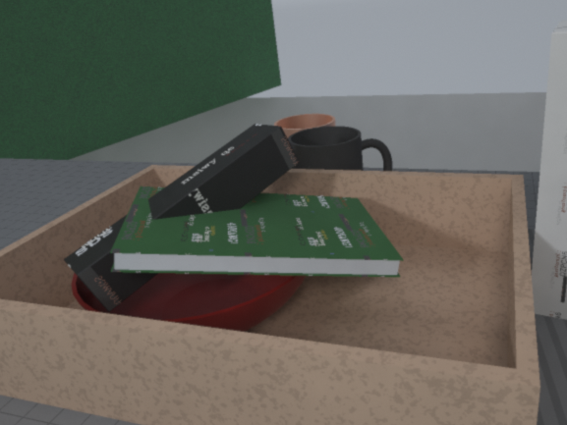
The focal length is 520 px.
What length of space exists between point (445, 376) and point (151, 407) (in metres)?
0.18

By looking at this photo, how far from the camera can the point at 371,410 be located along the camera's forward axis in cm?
25.7

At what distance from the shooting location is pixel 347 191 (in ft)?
1.61

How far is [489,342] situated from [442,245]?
140 millimetres

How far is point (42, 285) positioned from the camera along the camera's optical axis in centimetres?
44.2

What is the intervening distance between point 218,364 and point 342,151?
10.91 inches

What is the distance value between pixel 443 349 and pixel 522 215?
0.369ft

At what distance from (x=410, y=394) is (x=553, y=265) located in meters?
0.18

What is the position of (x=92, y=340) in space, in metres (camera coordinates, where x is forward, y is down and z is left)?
(0.314, 0.074, 0.111)

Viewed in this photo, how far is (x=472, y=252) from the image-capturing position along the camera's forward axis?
1.519 feet

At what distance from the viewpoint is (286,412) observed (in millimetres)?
280

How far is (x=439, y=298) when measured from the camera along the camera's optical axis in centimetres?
40.5

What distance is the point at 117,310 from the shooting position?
41.3 cm

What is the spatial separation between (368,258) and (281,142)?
0.13m

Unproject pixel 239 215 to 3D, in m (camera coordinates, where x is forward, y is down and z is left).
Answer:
(0.400, 0.002, 0.033)

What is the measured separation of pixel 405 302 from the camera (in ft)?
1.33

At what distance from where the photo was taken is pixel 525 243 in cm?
32.5

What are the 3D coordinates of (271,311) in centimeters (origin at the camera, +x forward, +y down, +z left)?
(36.6, 7.0, 0.8)
